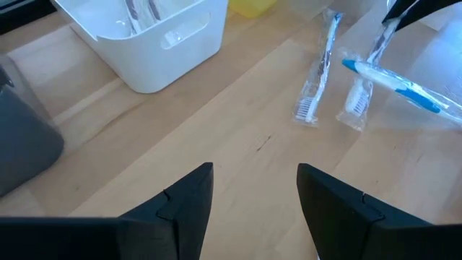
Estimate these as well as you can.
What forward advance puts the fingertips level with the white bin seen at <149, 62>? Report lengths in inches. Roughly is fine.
5 in
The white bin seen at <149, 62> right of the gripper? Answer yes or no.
no
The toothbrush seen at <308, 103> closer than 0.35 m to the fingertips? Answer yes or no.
yes
